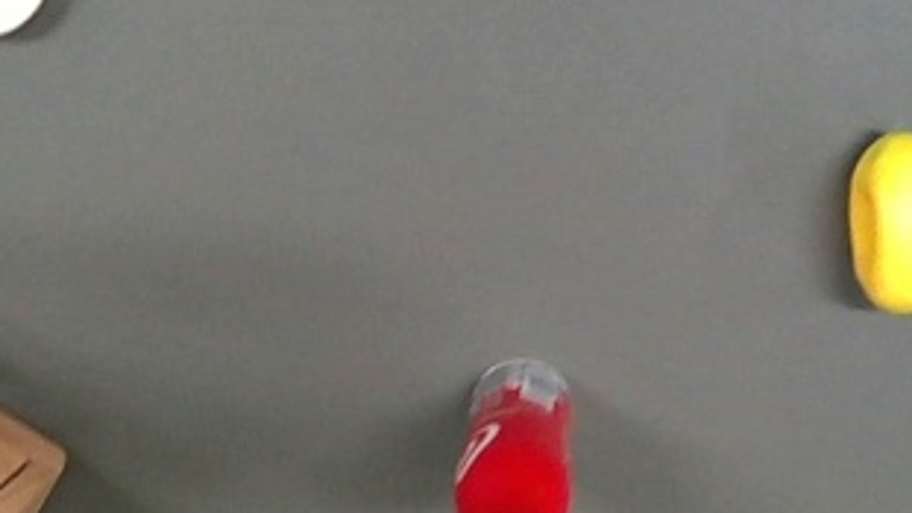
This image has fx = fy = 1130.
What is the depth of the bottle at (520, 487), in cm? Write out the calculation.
Real size ~ 5.1 cm
Endpoints: (452, 490), (570, 486)
Apparent size = sqrt((570 - 452)**2 + (490 - 486)**2) = 118 px
Depth = focal length * real size / apparent size = 1130 * 5.1 / 118 = 48.8 cm
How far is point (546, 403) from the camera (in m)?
0.556
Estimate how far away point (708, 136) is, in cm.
54.9
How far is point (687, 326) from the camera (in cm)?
58.4
